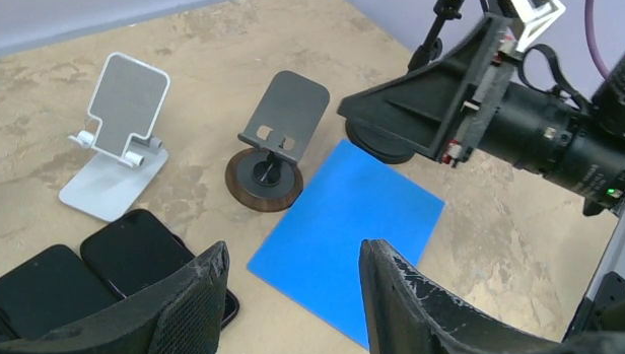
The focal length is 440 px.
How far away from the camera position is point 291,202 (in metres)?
0.518

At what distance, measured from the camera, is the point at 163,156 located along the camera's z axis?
0.500 m

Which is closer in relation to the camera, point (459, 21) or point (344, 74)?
point (344, 74)

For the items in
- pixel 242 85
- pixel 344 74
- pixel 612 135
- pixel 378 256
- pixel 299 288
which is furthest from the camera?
pixel 344 74

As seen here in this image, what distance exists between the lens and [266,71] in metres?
0.656

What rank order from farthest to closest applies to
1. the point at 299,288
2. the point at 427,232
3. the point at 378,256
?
1. the point at 427,232
2. the point at 299,288
3. the point at 378,256

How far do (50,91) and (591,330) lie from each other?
708 millimetres

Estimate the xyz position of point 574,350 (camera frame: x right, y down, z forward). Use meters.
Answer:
(0.024, 0.016, 0.039)

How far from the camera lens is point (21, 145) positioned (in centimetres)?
46.7

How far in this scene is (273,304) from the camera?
17.22 inches

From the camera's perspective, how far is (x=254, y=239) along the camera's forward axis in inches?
18.74

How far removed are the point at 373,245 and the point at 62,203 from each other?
404mm

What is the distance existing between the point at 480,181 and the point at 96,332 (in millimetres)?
635

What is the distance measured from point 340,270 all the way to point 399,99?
0.778 ft

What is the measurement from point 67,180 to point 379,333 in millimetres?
432

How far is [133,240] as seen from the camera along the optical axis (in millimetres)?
426

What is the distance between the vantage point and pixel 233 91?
609mm

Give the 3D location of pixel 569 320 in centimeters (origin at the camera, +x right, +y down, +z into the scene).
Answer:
(32.1, 17.9, 53.0)

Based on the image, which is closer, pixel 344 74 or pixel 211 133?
pixel 211 133

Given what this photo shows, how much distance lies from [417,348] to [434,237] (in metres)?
0.485

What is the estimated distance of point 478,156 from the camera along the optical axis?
2.213ft

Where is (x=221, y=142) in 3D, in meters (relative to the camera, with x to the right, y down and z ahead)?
(-0.112, -0.043, 0.547)

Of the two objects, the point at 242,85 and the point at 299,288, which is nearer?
the point at 299,288
